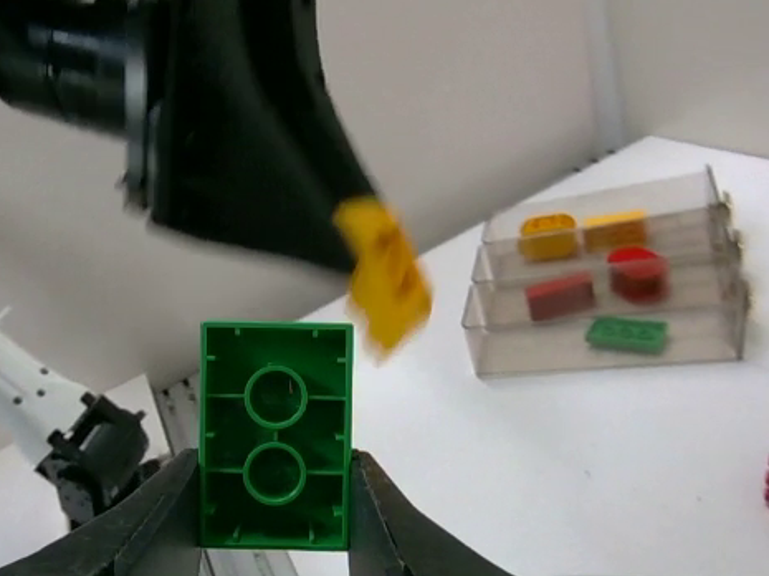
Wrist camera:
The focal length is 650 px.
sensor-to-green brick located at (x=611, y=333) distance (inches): 24
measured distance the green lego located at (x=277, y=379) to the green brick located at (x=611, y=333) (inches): 21
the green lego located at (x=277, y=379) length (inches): 2
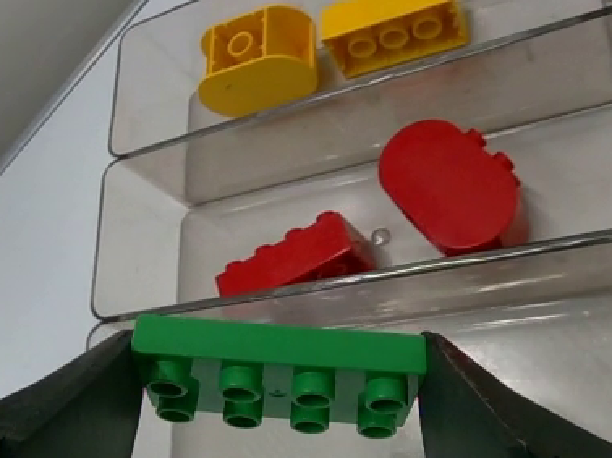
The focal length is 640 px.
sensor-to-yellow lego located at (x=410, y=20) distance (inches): 11
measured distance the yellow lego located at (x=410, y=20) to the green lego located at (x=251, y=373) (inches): 8
